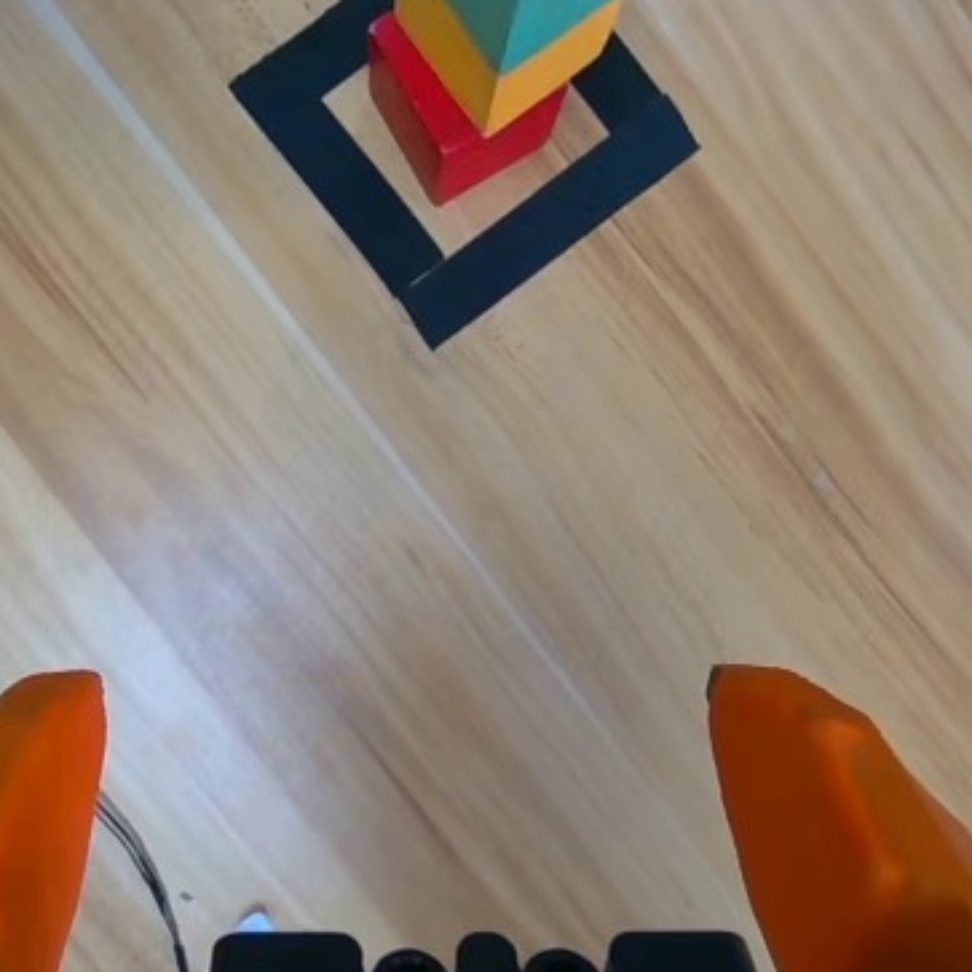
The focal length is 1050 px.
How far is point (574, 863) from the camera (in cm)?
33.2
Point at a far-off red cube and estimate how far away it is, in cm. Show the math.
Pixel: (453, 156)
Edge pixels: (373, 91), (526, 155)
Span in the image = √((526 - 373)² + (155 - 91)²) = 166 px
Real span ≈ 4.8 cm
Distance = focal length × real span / span in the image = 1050 × 4.8 / 166 = 30.4 cm
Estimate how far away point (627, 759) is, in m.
0.330
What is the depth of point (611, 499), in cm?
32.5
